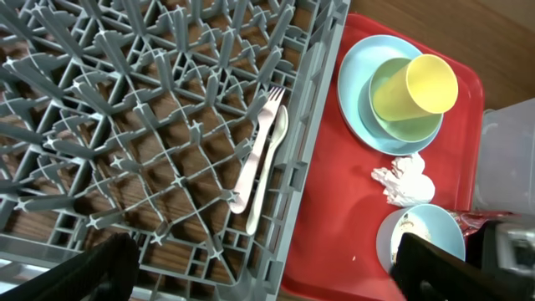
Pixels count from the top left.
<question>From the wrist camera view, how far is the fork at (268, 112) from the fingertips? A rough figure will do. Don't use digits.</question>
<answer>two hundred fifty-four millimetres</answer>
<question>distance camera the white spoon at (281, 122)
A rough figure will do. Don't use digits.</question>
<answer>three hundred forty-one millimetres</answer>
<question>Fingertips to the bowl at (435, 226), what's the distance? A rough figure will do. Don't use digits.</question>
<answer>three hundred seventy-five millimetres</answer>
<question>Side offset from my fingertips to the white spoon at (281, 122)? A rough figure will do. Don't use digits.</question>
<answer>sixteen millimetres right</answer>
